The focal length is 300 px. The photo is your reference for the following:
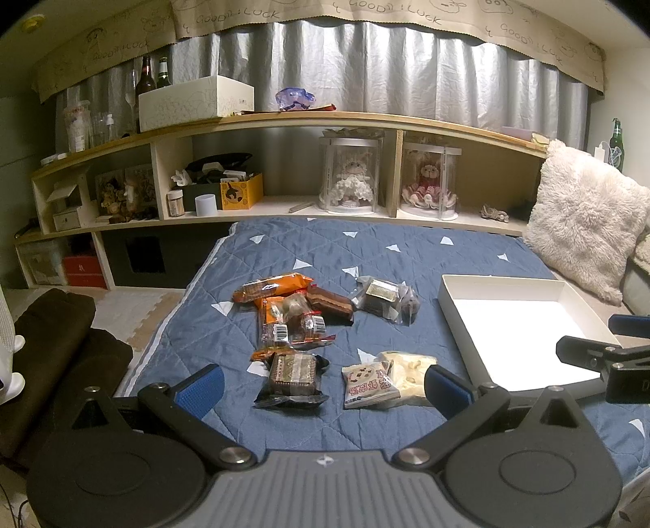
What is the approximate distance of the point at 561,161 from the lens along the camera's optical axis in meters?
0.591

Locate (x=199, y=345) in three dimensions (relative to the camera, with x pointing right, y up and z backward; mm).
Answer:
(-174, -67, -395)

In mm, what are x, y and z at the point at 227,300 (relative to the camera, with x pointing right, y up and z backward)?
(-159, -6, -485)

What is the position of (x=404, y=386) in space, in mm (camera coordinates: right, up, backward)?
(95, -107, -343)

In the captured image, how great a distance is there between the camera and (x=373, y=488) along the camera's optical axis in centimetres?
5.1

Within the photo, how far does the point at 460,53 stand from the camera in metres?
0.754

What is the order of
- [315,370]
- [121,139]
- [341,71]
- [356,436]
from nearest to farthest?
[356,436]
[315,370]
[121,139]
[341,71]

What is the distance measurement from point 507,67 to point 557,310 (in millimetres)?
964

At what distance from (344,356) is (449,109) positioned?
1003 mm

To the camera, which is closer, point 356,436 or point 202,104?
point 356,436

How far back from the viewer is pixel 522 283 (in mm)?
518

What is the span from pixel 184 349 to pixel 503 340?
19.58 inches

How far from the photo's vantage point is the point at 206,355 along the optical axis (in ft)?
1.233

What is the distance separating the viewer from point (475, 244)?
712mm

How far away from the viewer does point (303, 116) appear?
2.199 ft

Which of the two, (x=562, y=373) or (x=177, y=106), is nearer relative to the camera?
(x=562, y=373)

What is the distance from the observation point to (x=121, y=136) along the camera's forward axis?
0.760 m

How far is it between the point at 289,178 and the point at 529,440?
1092 mm

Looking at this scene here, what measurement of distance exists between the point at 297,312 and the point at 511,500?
398 millimetres

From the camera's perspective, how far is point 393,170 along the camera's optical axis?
0.745 m

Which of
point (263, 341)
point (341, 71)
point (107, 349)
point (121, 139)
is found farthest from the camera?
point (341, 71)

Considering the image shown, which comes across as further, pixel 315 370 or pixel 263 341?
pixel 263 341

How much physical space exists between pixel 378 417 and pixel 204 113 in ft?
2.559
